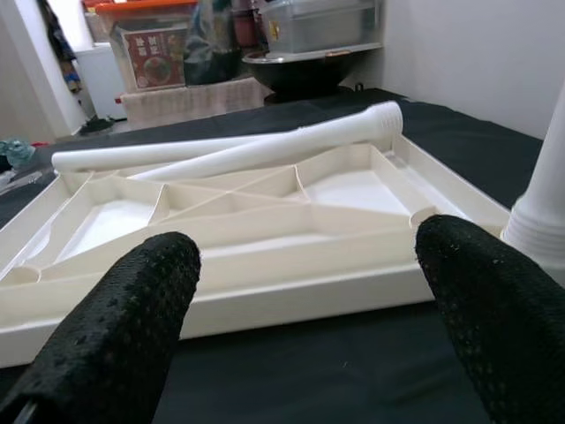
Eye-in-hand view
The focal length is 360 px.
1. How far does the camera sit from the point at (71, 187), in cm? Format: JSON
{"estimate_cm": 45.3}
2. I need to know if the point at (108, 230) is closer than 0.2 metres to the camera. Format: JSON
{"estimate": false}
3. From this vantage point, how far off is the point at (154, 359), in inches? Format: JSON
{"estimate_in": 2.8}
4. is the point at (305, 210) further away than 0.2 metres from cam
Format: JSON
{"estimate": true}
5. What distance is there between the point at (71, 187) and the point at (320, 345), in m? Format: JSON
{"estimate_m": 0.382}
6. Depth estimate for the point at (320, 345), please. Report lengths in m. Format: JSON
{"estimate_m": 0.225}
